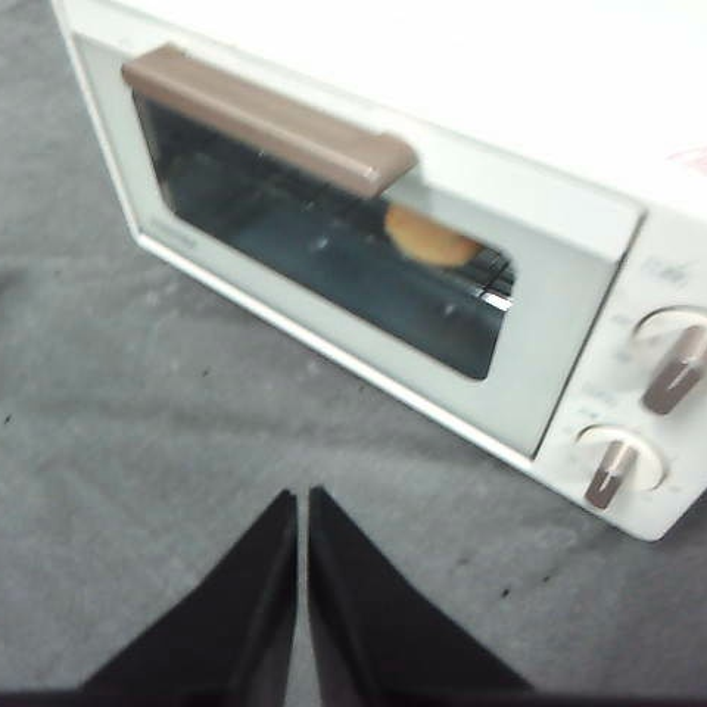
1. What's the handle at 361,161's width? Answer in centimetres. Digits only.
2.4
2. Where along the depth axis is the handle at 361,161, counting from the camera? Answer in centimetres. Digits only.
23.4
